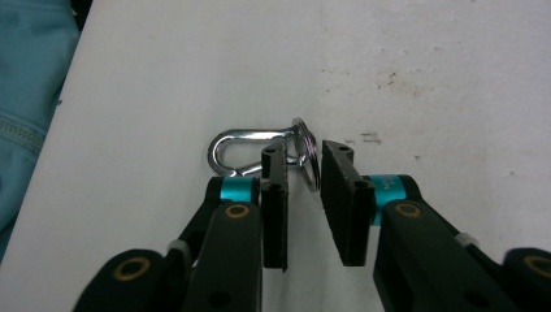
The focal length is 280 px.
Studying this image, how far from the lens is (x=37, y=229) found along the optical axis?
130 mm

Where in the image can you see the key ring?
[303,152]

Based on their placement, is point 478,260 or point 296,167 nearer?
point 478,260

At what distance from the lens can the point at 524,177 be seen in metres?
0.12

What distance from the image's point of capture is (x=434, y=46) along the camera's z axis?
0.460 feet

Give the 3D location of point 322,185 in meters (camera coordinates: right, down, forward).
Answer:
(0.016, 0.010, 0.097)

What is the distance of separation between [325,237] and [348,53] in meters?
0.09

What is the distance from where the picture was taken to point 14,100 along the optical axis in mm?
259

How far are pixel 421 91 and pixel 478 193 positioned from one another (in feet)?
0.17

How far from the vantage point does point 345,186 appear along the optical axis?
0.08m

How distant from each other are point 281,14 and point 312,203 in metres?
0.10

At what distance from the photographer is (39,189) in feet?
0.45

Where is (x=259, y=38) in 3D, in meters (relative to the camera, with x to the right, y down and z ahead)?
(-0.009, -0.063, 0.151)

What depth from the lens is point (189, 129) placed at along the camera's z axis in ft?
0.45

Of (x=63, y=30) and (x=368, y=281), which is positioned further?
(x=63, y=30)

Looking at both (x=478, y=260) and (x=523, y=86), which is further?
(x=523, y=86)

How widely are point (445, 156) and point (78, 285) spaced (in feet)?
0.55

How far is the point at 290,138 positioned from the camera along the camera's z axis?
0.428 ft
